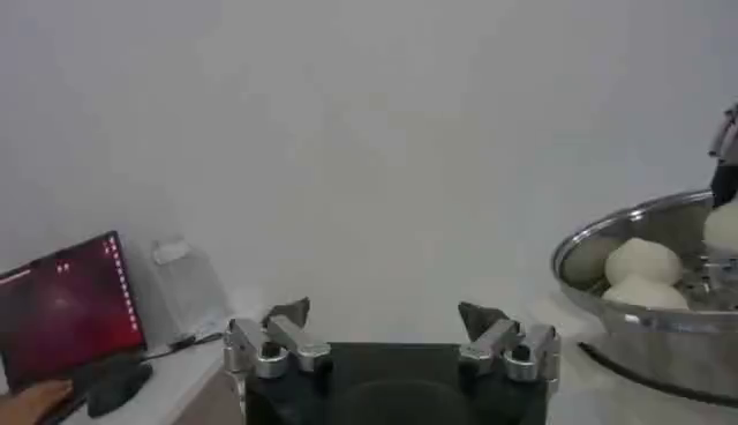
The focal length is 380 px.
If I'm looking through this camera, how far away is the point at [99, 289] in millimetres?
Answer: 798 millimeters
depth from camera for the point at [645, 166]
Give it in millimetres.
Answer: 642 millimeters
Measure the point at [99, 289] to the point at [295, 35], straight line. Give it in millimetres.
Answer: 660 millimeters
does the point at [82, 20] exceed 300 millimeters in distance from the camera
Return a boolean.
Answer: True
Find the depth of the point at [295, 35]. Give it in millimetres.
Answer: 682 millimeters
